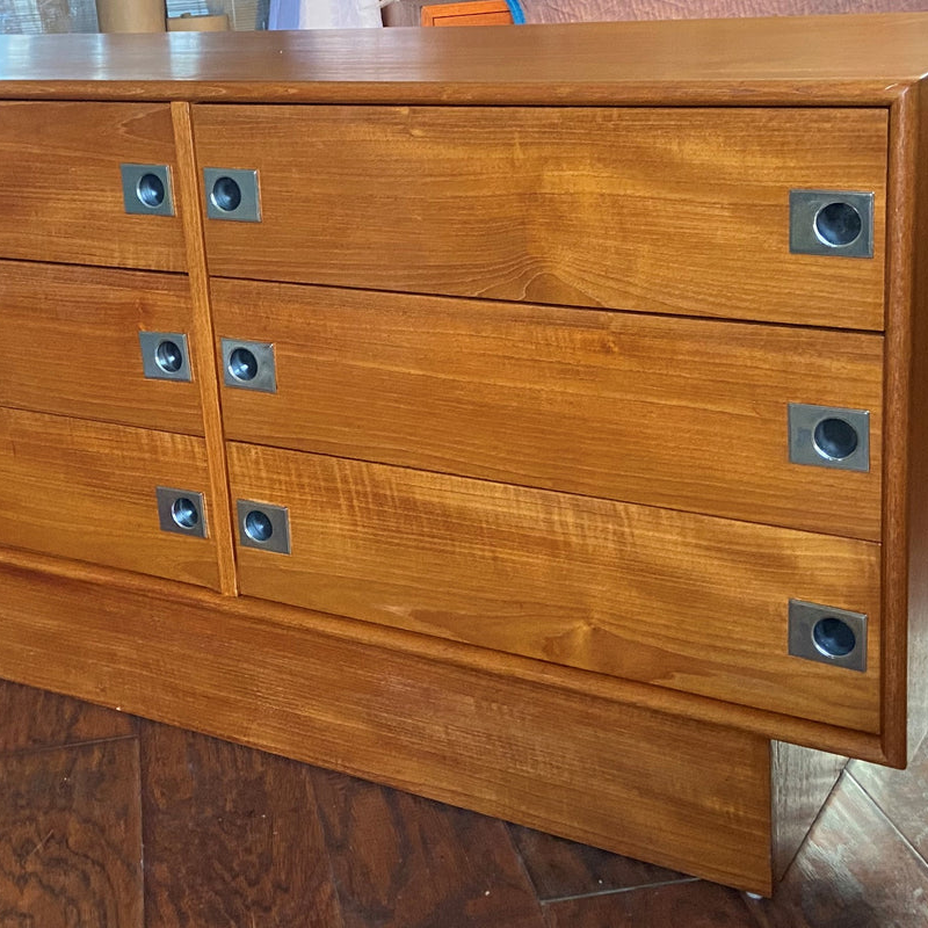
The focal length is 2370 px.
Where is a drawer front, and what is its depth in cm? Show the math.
Location: (551, 207)
Opposite edges: (200, 161), (883, 222)
Apparent size = sqrt((883 - 200)**2 + (222 - 161)**2) = 686 px
True size ~ 60.0 cm
Depth = focal length * true size / apparent size = 2370 * 60.0 / 686 = 207.3 cm
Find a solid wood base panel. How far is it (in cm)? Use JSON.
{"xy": [245, 683], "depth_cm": 254.1}
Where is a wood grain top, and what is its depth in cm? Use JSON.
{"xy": [330, 57], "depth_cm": 237.3}
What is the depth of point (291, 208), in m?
2.222
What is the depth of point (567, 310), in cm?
210.4
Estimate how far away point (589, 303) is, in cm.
208.9
